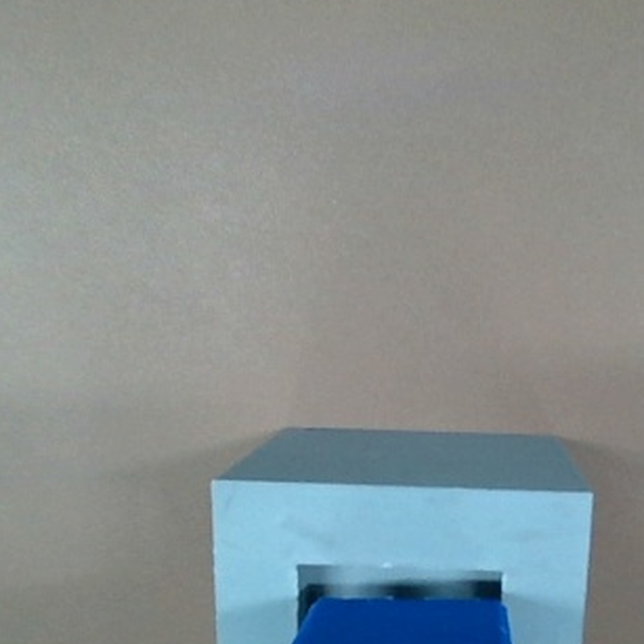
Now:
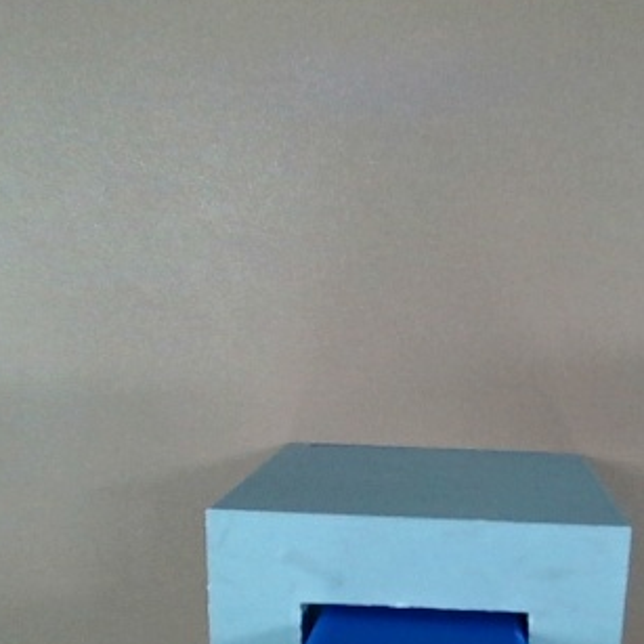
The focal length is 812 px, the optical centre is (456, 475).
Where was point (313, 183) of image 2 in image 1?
[306, 187]
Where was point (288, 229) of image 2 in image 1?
[284, 230]
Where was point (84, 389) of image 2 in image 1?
[96, 379]
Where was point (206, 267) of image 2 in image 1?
[208, 265]
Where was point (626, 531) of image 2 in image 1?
[588, 497]
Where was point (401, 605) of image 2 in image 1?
[387, 565]
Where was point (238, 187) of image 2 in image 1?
[237, 191]
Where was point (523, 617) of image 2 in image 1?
[498, 581]
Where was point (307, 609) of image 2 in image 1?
[303, 571]
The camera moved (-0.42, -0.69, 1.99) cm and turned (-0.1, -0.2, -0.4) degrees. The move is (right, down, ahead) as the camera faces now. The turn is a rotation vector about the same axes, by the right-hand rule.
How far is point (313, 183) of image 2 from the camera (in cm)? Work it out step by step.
Match in image 1: (306, 187)
Lens distortion: small
With the camera's turn undone = (306, 187) rotated by (0.1, 0.2, 0.4) degrees = (311, 185)
Disparity in x = 311 − 313 = -2 px, too small to triangulate
Depth ≈ 23.1 cm
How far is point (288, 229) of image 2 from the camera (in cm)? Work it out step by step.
Match in image 1: (284, 230)
Lens distortion: small
With the camera's turn undone = (284, 230) rotated by (0.1, 0.2, 0.4) degrees = (289, 227)
Disparity in y = 227 − 229 = -2 px, too small to triangulate
Depth ≈ 23.4 cm
